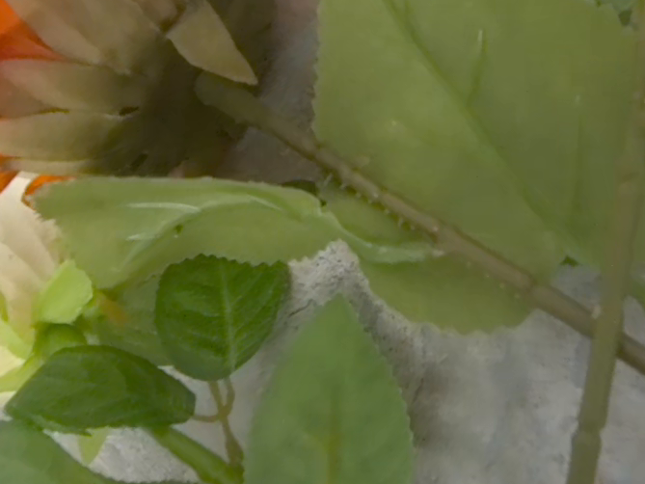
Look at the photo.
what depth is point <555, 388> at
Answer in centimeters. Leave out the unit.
12.4
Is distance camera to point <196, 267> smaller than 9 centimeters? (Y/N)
N
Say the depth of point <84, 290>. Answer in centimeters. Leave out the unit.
18.6
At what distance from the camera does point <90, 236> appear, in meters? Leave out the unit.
0.165
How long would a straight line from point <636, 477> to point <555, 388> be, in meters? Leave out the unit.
0.022
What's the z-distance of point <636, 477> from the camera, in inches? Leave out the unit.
4.4
